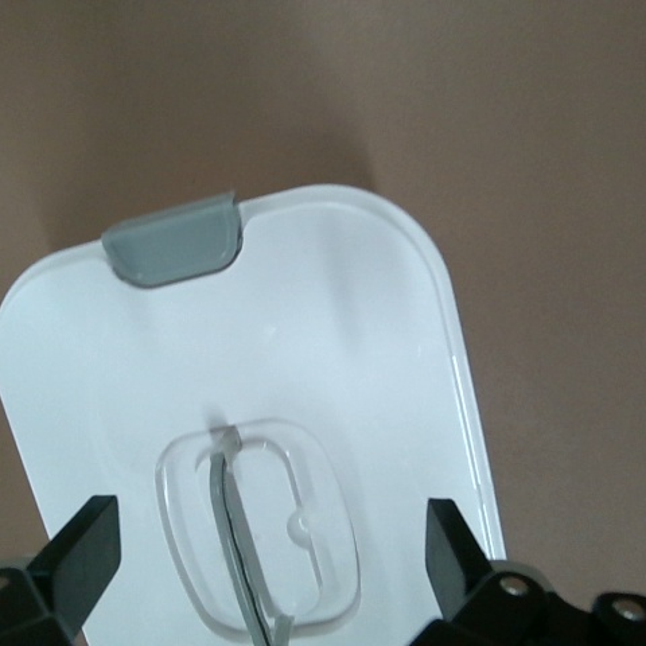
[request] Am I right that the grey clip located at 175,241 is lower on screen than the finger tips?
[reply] no
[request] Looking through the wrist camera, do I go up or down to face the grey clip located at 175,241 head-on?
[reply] up
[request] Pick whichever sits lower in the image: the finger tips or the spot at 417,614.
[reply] the spot at 417,614
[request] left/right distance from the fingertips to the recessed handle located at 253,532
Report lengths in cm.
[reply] left 1.7
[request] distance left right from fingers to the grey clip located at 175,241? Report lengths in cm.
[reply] left 4.8
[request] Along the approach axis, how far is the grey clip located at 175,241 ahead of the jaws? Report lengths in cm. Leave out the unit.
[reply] 7.8
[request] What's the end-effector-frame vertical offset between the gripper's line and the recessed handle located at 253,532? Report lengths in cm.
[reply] down 5.5
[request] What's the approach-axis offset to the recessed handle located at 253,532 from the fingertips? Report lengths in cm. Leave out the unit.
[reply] 10.6
